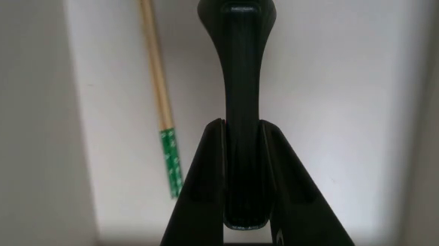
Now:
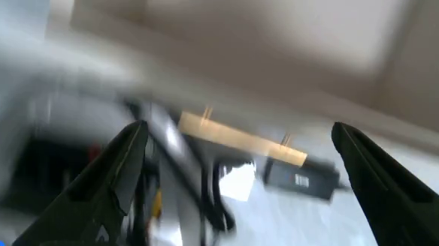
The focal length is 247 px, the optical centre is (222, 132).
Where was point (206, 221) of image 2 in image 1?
out of view
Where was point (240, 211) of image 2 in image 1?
out of view
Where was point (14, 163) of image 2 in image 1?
out of view
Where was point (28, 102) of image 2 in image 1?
out of view
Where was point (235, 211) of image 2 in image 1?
out of view
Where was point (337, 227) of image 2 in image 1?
out of view
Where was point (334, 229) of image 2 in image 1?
out of view
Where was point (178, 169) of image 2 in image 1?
out of view
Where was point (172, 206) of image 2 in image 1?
out of view
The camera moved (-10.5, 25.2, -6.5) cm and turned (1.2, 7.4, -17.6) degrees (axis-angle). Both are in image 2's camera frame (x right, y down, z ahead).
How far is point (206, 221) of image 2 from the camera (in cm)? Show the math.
Match in image 1: out of view, so can't triangulate
Depth by eye ~ 52.3 cm
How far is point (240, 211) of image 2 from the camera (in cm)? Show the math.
Match in image 1: out of view, so can't triangulate
Depth by eye ~ 73.7 cm
